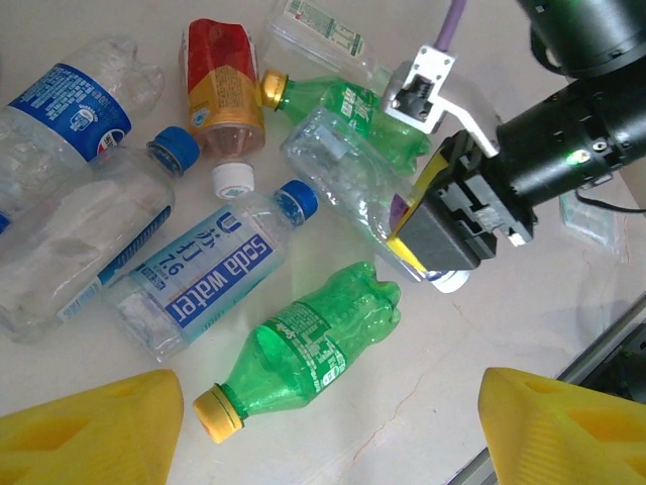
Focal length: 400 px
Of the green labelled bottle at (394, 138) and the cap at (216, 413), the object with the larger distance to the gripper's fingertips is the green labelled bottle.
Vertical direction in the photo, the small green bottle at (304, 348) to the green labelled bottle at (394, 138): up.
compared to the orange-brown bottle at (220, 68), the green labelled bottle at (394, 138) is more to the right in this shot.
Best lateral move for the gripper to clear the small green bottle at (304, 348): right.
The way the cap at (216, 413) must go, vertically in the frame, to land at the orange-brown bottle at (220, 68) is up.
